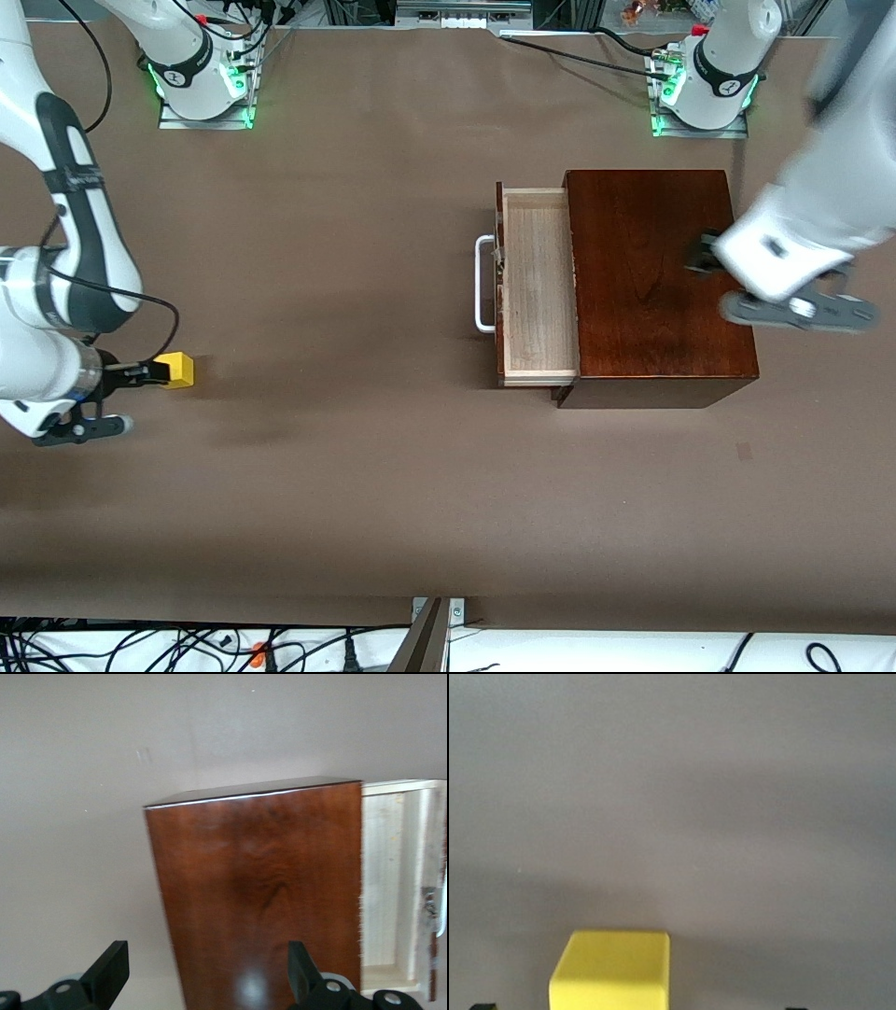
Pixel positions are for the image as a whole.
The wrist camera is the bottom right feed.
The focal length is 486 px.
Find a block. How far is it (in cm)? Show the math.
Location: (609, 1007)
Edge pixels: (548, 1004), (668, 1006)
Apparent size = √((668 - 548)² + (1006 - 1004)²) = 120 px
Actual size ≈ 5.1 cm
Depth = focal length · actual size / apparent size = 486 · 5.1 / 120 = 20.7 cm
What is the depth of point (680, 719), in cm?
21.8
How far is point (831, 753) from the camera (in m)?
0.223
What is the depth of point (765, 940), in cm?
24.9
